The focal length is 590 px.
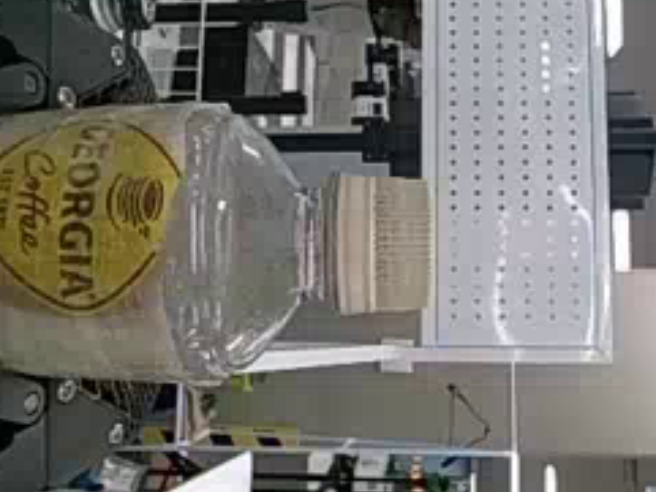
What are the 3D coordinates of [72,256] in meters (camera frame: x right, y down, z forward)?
(-0.044, 0.002, 0.106)

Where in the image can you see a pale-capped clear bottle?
(69, 243)

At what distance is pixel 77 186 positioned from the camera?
107mm

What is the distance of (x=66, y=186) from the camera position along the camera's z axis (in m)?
0.108

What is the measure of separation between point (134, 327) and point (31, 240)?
0.023 metres

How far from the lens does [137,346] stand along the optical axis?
11.0 centimetres

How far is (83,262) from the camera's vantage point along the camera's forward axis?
105 mm

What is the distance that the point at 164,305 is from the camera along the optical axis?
0.107 meters

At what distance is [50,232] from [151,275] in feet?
0.064

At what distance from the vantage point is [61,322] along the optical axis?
0.356 ft

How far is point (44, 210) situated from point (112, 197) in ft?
0.042

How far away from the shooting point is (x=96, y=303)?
0.106 metres

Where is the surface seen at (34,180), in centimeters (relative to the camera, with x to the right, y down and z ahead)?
(-5.2, -1.2, 10.9)

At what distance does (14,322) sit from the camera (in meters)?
0.111
